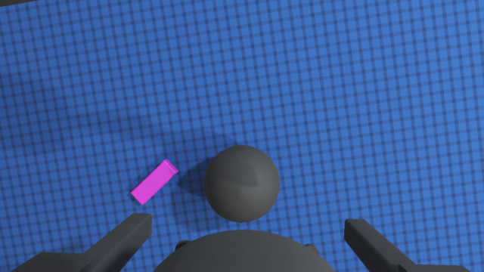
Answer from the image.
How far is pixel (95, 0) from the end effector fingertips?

26.3 centimetres

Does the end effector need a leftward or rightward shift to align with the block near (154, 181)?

left

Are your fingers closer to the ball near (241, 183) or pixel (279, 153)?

the ball near (241, 183)

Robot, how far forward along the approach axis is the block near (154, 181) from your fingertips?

10.6 centimetres

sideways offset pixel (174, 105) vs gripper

7.5 centimetres left

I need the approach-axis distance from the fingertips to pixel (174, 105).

11.7 centimetres

